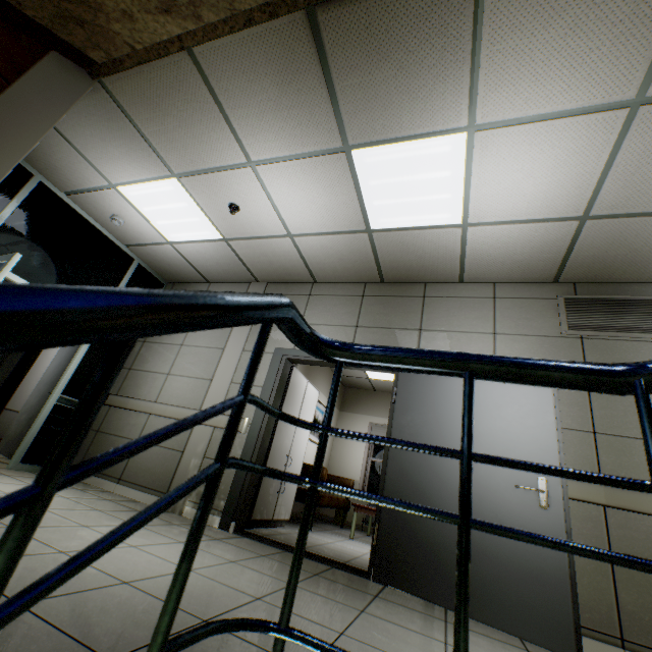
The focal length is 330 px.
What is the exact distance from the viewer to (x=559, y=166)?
261cm

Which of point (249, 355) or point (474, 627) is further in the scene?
point (249, 355)

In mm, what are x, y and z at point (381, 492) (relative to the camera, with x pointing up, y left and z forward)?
(-1671, -557, 3270)

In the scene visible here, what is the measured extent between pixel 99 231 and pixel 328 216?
3580 millimetres

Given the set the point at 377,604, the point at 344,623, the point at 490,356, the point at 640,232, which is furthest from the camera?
the point at 640,232

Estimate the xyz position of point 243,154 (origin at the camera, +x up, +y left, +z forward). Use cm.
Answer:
(167, 80, 318)

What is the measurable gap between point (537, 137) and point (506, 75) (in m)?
0.54

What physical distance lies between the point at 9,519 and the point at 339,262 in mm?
3781

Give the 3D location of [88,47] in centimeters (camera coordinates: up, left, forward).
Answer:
(209, 178, 244)

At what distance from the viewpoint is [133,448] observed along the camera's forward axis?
1.31 ft

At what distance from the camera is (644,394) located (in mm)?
619

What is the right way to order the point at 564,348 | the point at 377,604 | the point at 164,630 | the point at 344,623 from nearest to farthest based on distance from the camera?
the point at 164,630 → the point at 344,623 → the point at 377,604 → the point at 564,348

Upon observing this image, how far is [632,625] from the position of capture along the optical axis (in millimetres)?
2365

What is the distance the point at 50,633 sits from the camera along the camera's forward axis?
3.59ft

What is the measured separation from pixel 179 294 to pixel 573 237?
12.7 ft

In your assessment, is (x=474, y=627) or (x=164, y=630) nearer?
(x=164, y=630)

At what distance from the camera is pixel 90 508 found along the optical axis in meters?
2.97

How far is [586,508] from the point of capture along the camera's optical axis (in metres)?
2.75

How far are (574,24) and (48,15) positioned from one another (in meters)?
3.32

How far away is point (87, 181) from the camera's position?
4023 millimetres

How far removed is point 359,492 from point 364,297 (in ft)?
12.8

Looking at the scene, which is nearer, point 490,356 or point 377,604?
point 490,356

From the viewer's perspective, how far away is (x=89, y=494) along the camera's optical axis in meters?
3.62
